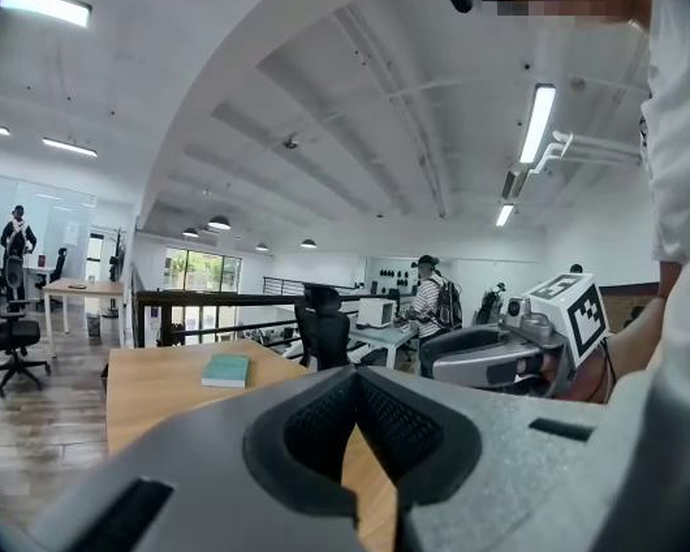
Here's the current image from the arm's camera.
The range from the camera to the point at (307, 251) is 252.8 in.
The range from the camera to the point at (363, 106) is 86.3 in.
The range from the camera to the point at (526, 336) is 5.7 in.
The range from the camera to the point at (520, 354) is 5.1 in.
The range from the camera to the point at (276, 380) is 29.0 in.
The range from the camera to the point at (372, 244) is 235.4 in.
